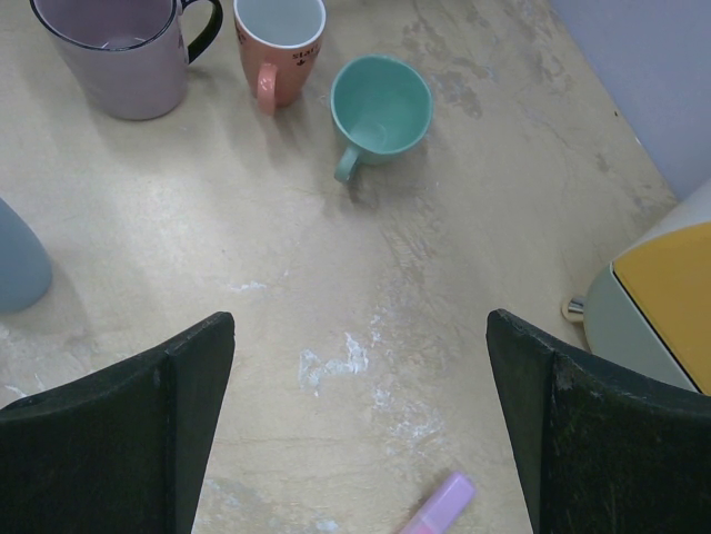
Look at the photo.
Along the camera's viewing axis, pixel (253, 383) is 332 millimetres out.
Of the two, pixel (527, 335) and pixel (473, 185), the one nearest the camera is pixel (527, 335).
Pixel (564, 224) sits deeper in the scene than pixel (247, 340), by 104 millimetres.
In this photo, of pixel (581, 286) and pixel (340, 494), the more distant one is pixel (581, 286).
